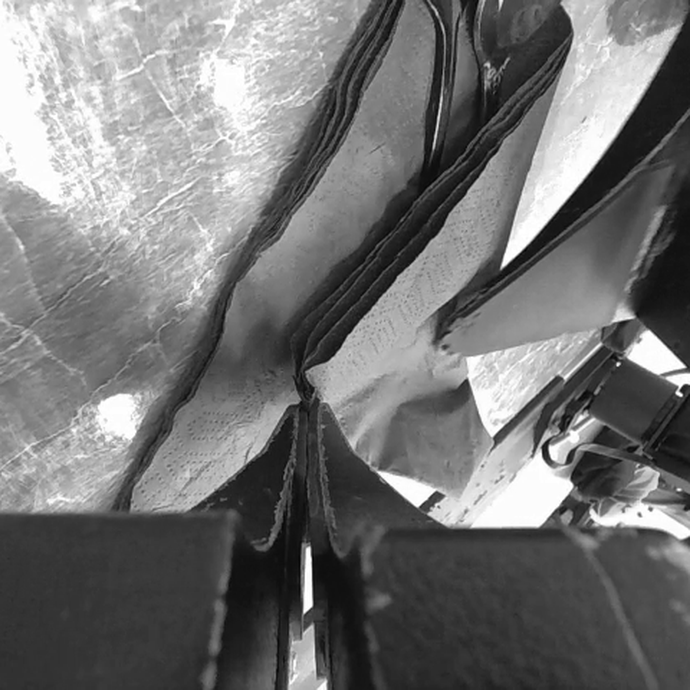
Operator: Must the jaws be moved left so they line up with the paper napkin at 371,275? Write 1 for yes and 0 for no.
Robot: 0
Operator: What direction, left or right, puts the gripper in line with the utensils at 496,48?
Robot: right
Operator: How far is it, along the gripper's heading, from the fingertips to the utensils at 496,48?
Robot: 72 millimeters
